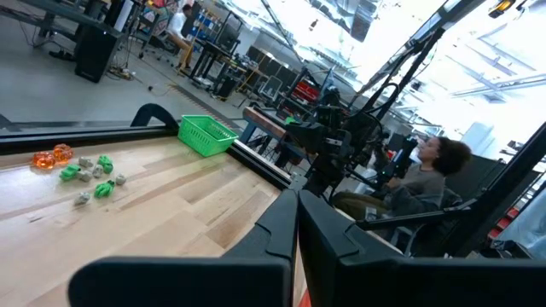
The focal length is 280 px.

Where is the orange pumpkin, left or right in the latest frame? Left.
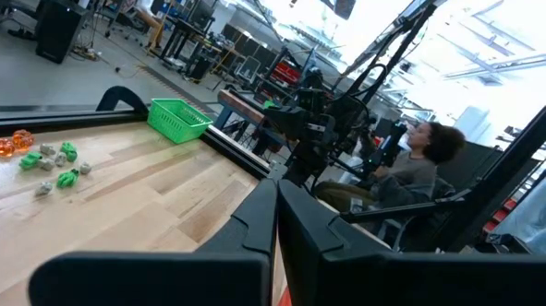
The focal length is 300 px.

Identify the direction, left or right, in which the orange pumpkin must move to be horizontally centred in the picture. Right.
